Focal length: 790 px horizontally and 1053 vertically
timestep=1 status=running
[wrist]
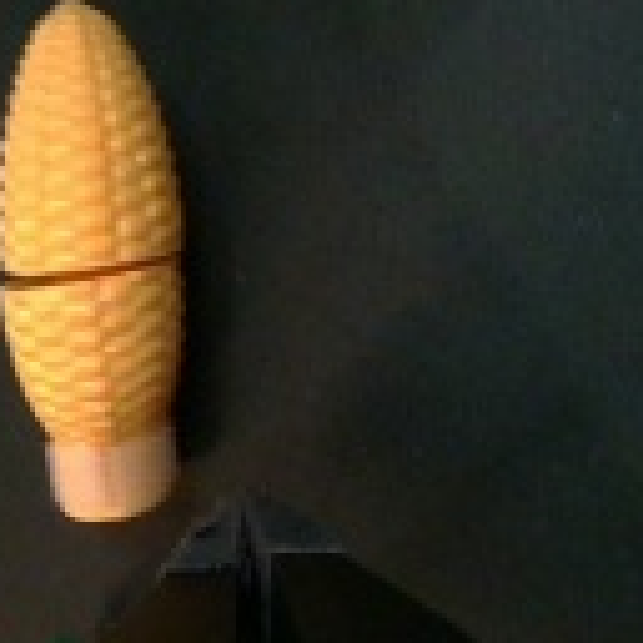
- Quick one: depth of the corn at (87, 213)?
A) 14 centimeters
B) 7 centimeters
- A
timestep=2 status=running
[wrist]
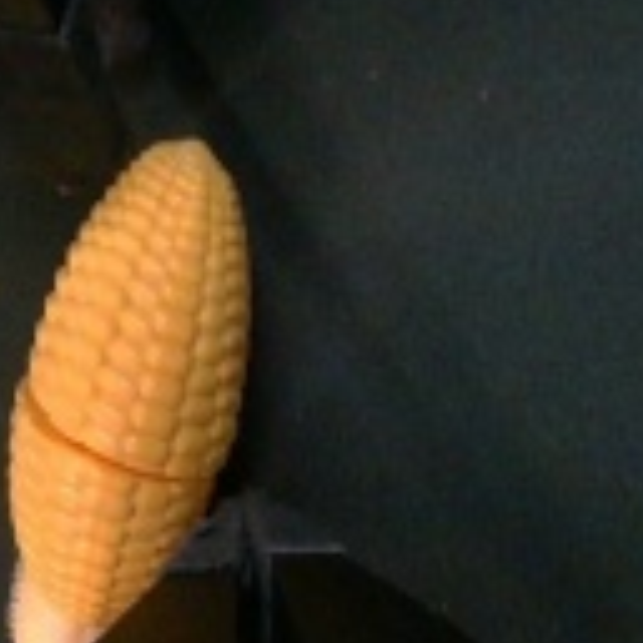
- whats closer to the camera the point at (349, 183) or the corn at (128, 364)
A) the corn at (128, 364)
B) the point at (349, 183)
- A
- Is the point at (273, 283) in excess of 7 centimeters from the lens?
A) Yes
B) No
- A
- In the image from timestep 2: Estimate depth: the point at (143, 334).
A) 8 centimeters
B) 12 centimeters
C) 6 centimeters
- B
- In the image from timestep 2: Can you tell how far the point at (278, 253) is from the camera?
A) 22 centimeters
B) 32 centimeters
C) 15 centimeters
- C
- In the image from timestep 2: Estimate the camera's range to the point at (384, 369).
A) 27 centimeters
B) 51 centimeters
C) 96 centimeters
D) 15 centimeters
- D
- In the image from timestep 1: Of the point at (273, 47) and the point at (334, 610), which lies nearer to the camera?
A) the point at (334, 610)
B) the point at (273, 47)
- A
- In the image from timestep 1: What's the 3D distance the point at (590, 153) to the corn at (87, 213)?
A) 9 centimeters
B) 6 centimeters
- A
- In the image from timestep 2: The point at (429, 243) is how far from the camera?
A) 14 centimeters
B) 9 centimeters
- A
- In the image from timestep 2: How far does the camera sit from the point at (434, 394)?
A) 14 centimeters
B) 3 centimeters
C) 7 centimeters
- A
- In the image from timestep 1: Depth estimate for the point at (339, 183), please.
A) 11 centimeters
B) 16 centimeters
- B
